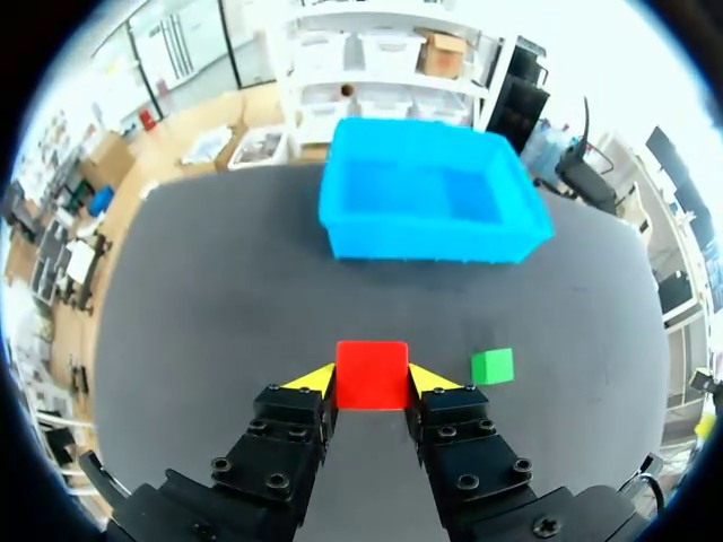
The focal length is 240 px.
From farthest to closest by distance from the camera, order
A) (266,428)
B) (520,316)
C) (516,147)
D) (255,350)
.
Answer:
(516,147)
(520,316)
(255,350)
(266,428)

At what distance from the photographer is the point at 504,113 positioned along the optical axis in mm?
1066

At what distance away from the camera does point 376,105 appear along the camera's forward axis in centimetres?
105.7

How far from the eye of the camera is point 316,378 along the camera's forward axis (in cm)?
9.7

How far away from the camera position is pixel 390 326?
0.220 metres

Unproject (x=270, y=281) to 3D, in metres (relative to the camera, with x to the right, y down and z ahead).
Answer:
(-0.105, 0.006, 0.232)

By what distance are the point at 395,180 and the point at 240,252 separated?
0.699 feet

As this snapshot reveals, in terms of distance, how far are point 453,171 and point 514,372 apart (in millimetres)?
276

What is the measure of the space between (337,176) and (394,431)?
0.813ft

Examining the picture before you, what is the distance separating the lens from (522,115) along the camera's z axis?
1.023 metres

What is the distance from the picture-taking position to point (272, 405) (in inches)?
2.82

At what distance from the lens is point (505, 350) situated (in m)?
0.185

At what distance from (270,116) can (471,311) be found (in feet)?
7.410

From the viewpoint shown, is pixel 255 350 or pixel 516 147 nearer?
pixel 255 350

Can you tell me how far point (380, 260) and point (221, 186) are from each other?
26.4 cm

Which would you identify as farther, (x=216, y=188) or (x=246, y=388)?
(x=216, y=188)

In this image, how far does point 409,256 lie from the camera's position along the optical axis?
0.242 meters

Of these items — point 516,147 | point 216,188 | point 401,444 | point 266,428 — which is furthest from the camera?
point 516,147

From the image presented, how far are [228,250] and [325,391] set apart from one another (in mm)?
231

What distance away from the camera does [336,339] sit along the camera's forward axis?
0.213 m

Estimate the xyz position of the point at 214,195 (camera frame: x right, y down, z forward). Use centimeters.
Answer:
(-23.1, -11.8, 28.0)

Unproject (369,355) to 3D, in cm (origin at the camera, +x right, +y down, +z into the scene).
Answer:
(-0.1, 3.7, 10.7)
